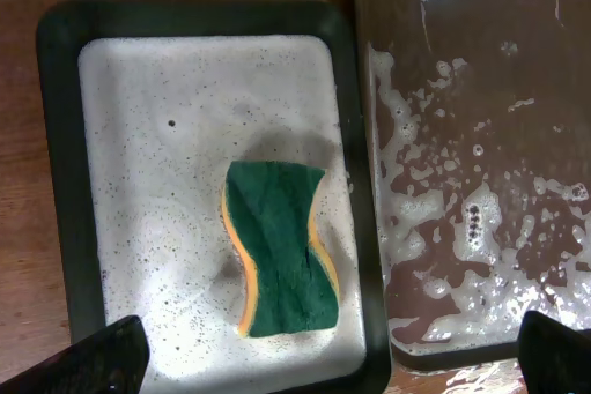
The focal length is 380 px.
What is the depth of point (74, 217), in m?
0.238
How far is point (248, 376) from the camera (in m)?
0.267
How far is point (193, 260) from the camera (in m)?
0.262
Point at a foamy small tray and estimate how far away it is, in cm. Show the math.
Location: (191, 86)
Opposite edges: (58, 221), (369, 187)
Span in the image = √((369 - 58)² + (221 - 187)²) = 313 px
Real span ≈ 20.8 cm
Distance from the camera = focal length × real span / span in the image = 380 × 20.8 / 313 = 25.3 cm
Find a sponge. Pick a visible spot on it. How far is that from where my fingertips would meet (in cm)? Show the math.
Where the fingertips would meet: pixel (333, 334), depth ≈ 9.5 cm
Sponge: pixel (292, 305), depth ≈ 25.0 cm
Forward = object depth - fingertip depth = 25.0 - 9.5 = 15.5 cm
Right of the fingertips ≈ -2.9 cm
Down from the fingertips ≈ 3.5 cm
Distance = √(forward² + right² + down²) = √(15.5² + (-2.9)² + 3.5²) = 16.2 cm
